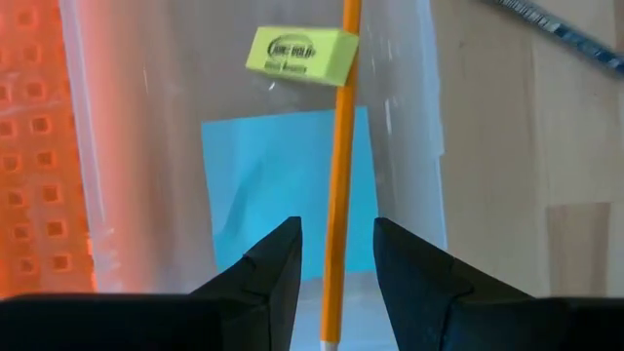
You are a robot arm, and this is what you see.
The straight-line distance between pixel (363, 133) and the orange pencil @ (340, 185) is 4 centimeters.
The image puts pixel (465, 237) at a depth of 15 centimeters.
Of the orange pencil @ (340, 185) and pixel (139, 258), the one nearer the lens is the orange pencil @ (340, 185).
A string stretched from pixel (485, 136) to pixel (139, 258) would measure 18 centimeters.
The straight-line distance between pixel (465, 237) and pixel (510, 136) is 5 centimeters.
